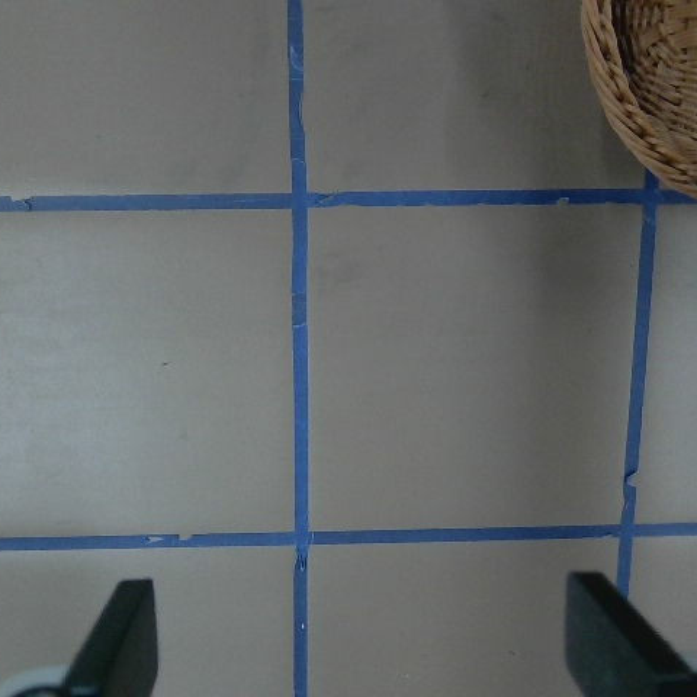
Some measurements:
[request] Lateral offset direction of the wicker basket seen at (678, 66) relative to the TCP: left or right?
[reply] right
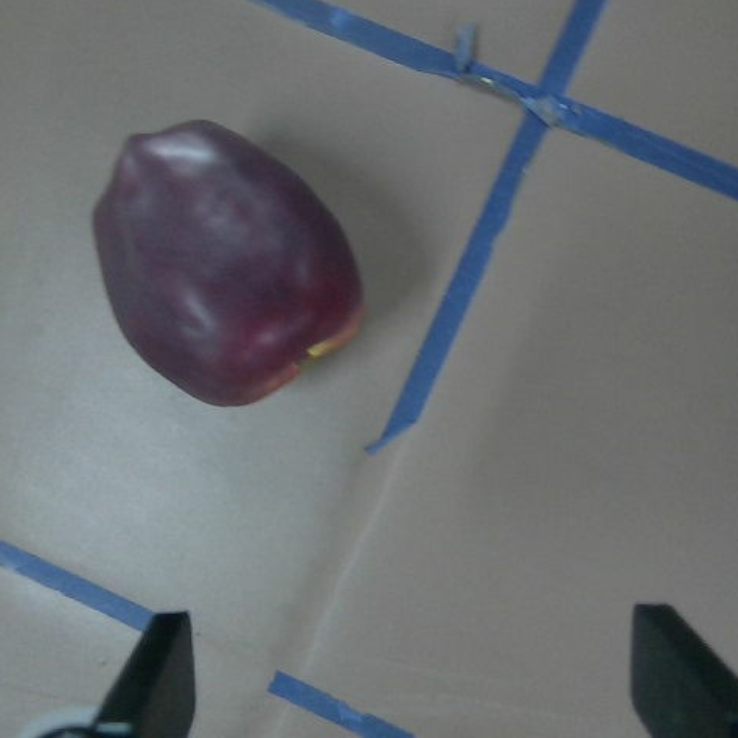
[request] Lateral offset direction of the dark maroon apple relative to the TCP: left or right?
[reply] left
